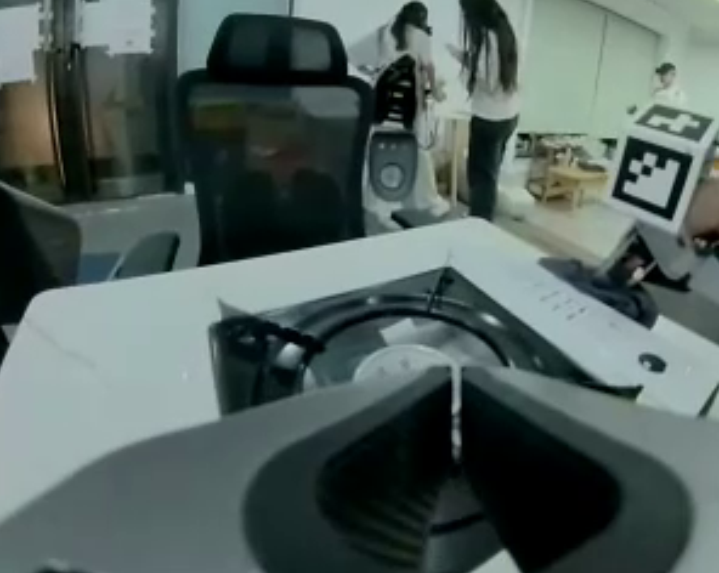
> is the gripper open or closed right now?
Closed or nearly closed
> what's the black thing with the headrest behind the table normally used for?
Sitting on
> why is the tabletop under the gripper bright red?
The tabletop isn't red, it's white.
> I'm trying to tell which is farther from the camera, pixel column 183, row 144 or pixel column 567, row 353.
pixel column 183, row 144
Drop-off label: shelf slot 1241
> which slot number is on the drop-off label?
Slot 1241
